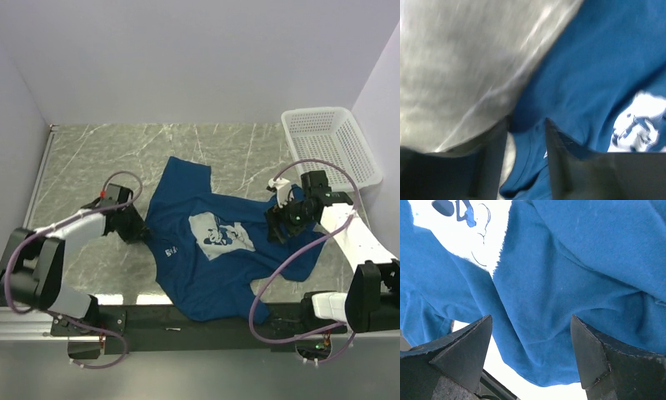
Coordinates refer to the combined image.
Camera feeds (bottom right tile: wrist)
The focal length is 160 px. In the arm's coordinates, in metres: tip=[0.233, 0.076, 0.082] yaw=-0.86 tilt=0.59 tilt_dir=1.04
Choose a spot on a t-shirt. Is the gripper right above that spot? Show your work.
T-shirt: pixel (574, 262)
Going straight down, the gripper lands at: (542, 299)
Offset right in the image ≈ 0.036 m
Offset up in the image ≈ 0.046 m
Image right, in the arm's axes = (cos(yaw), sin(yaw)) = (cos(-0.86), sin(-0.86)) = (0.652, -0.758)
Image up, in the arm's axes = (-sin(yaw), cos(yaw)) = (0.758, 0.652)
Move = offset right × image right + offset up × image up = 0.036 × (0.652, -0.758) + 0.046 × (0.758, 0.652) = (0.058, 0.003) m
New position = tip + move = (0.233, 0.076) + (0.058, 0.003) = (0.291, 0.079) m
Distance to move = √(0.058² + 0.003²) = 0.058 m
Lined up (within 0.02 m)? 0.058 ≥ 0.02, so no
